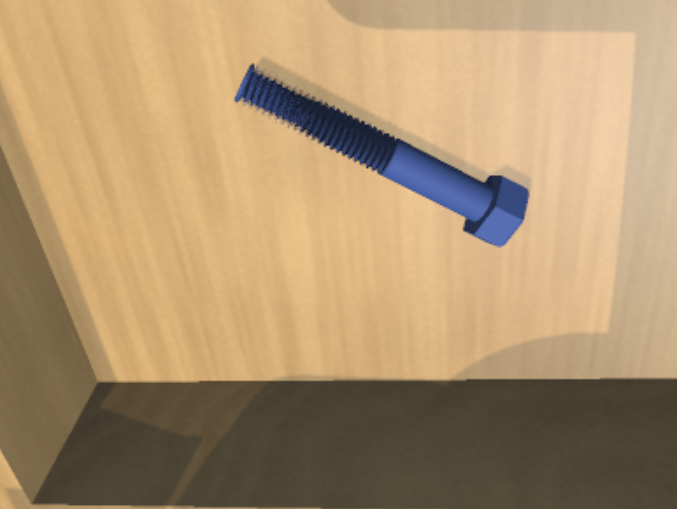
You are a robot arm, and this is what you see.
Of the two, the bolt at column 395, row 160 and the tray at column 314, row 293, the farther is the tray.
Between pixel column 623, row 299 and pixel column 619, row 90, the greater distance from the camera belongs to pixel column 623, row 299.
Pixel column 491, row 220 has a depth from the camera of 3.7 inches.
Seen from the camera, pixel column 553, row 487 lies at a depth of 4.1 inches.
